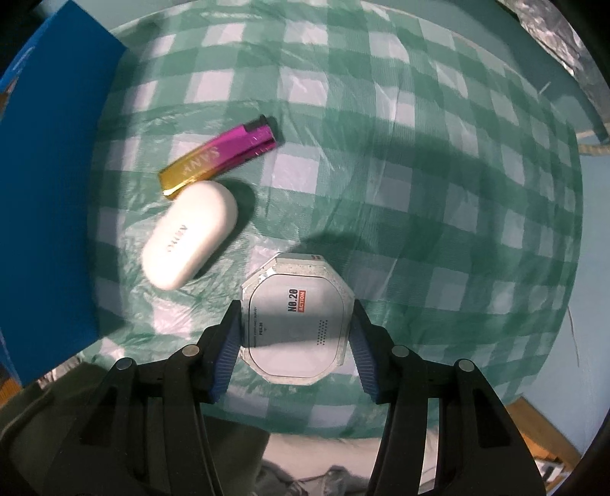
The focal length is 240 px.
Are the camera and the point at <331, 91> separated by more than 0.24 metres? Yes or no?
no
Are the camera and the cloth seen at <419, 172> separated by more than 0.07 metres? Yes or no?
yes
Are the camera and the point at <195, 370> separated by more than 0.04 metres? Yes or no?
yes
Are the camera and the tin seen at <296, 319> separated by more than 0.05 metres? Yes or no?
yes
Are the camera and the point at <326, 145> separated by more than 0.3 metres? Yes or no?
no
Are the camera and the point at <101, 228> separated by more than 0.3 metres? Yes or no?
no
